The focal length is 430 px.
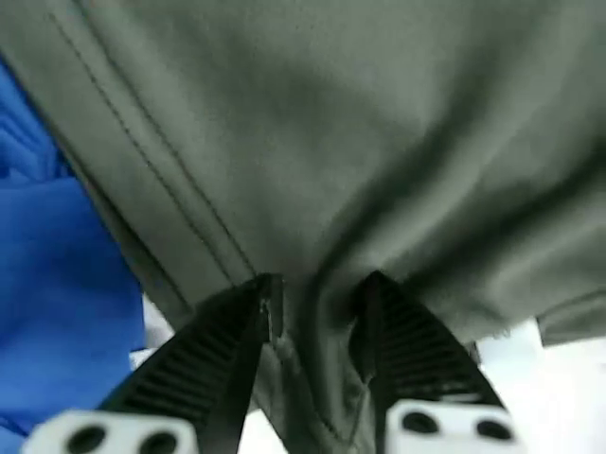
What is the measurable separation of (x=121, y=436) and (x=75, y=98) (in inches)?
3.00

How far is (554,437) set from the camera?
0.158 metres

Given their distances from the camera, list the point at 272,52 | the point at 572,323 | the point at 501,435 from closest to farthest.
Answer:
the point at 501,435 < the point at 272,52 < the point at 572,323

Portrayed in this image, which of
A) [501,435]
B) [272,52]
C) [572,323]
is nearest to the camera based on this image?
[501,435]

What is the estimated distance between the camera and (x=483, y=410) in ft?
0.251

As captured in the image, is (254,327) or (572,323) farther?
(572,323)

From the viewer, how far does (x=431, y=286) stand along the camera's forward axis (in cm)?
12.9

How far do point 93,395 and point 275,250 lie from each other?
0.231 feet

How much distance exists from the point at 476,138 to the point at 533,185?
0.079 feet

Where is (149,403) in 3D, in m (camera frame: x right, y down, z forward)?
(-0.029, 0.033, 0.080)

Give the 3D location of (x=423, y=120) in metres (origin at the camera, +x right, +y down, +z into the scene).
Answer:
(0.032, -0.028, 0.113)

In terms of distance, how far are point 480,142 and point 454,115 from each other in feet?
0.033

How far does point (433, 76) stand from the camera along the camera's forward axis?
4.30 inches

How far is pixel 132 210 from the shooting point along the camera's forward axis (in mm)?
114

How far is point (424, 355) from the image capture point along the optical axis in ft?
0.302

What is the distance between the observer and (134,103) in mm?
108

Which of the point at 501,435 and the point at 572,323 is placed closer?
the point at 501,435

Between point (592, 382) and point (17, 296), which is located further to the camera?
point (592, 382)

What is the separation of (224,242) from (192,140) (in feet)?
0.100

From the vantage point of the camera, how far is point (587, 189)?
11.8 cm

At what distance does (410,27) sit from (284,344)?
0.099m

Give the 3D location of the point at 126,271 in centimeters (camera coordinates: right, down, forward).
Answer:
(-4.9, 1.3, 11.8)

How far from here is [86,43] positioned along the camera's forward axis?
0.330 feet
